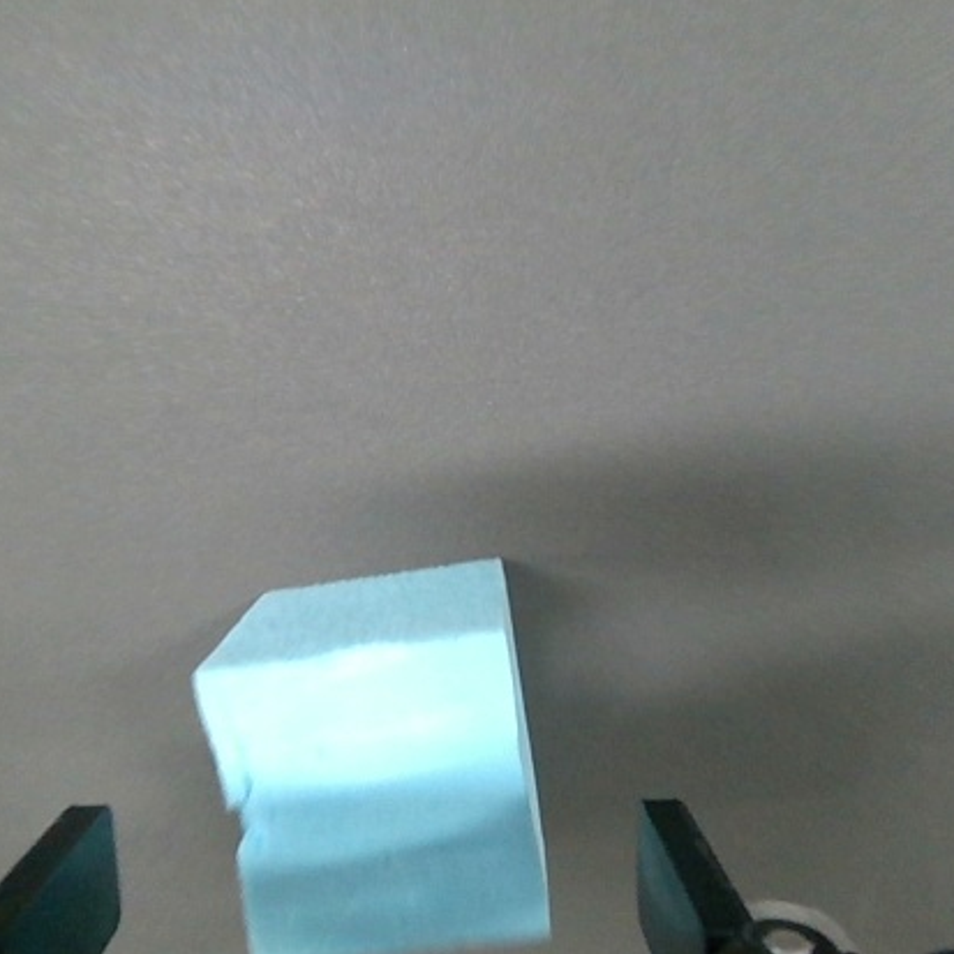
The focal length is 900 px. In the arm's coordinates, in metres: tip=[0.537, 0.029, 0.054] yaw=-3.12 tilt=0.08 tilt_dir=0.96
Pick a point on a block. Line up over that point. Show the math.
Block: pixel (361, 703)
Going straight down, the gripper lands at: (381, 858)
Gap right in the picture: about -0.003 m
Gap up in the picture: about 0.030 m
Picture right, in the arm's axes = (cos(yaw), sin(yaw)) = (cos(-3.12), sin(-3.12)) = (-1.000, -0.022)
Picture up, in the arm's axes = (-sin(yaw), cos(yaw)) = (0.022, -1.000)
Move = gap right * picture right + gap up * picture up = -0.003 * (-1.000, -0.022) + 0.030 * (0.022, -1.000) = (0.004, -0.030) m
Target = tip + move = (0.537, 0.029) + (0.004, -0.030) = (0.541, -0.001) m
Length of the move = sqrt(0.004^2 + (-0.030)^2) = 0.030 m
Lined up to begin with (within 0.02 m)? 0.030 >= 0.02, so no
